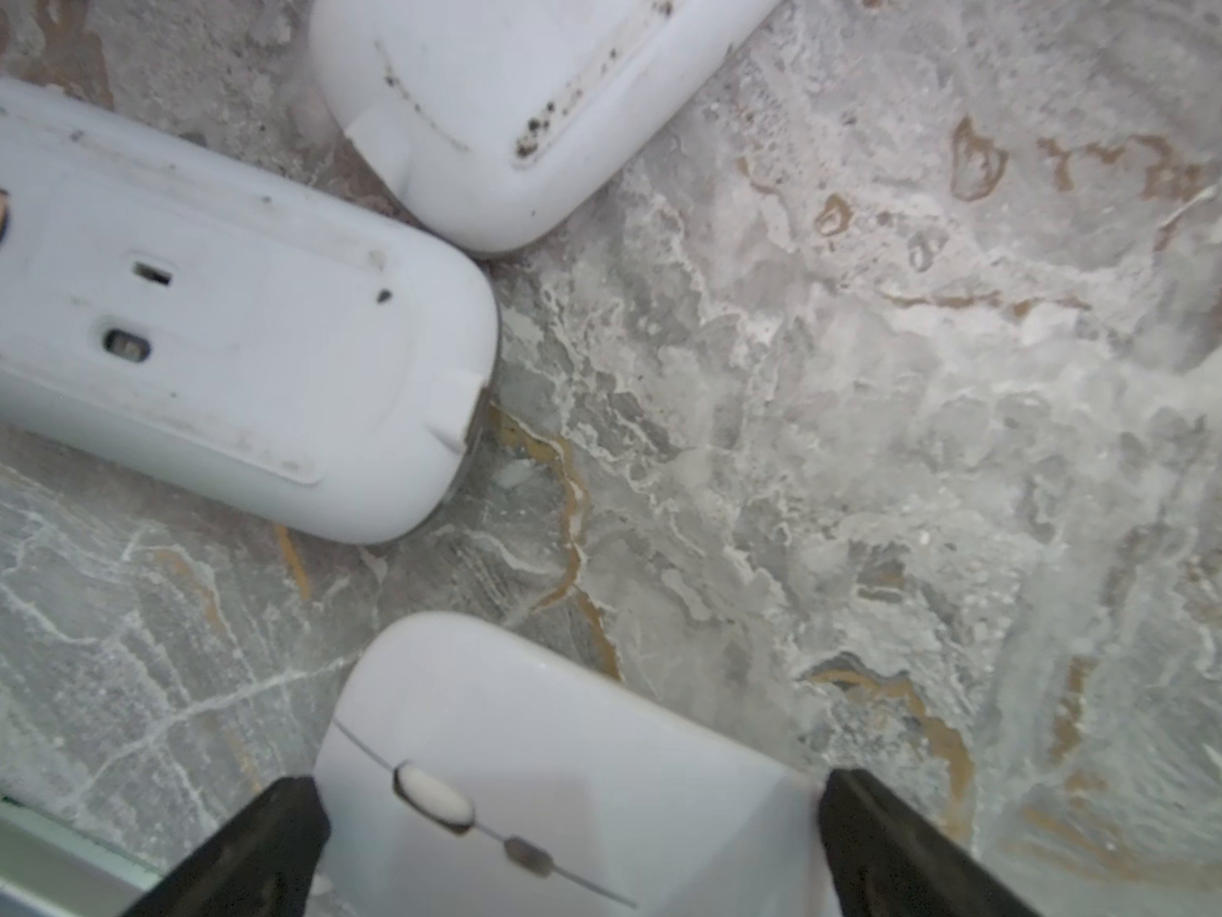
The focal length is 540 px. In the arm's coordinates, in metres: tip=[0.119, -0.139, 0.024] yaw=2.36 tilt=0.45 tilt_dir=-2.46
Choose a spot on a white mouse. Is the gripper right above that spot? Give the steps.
White mouse: at (157, 303)
Going straight down, the gripper lands at: (572, 790)
Offset right in the picture ≈ -0.067 m
Offset up in the picture ≈ 0.079 m
Picture right, in the arm's axes = (cos(yaw), sin(yaw)) = (cos(2.36), sin(2.36)) = (-0.710, 0.704)
Picture up, in the arm's axes = (-sin(yaw), cos(yaw)) = (-0.704, -0.710)
Move = offset right × picture right + offset up × picture up = -0.067 × (-0.710, 0.704) + 0.079 × (-0.704, -0.710) = (-0.008, -0.103) m
New position = tip + move = (0.119, -0.139) + (-0.008, -0.103) = (0.111, -0.242) m
Distance to move = √((-0.008)² + (-0.103)²) = 0.103 m
Lined up (within 0.02 m)? 0.103 ≥ 0.02, so no
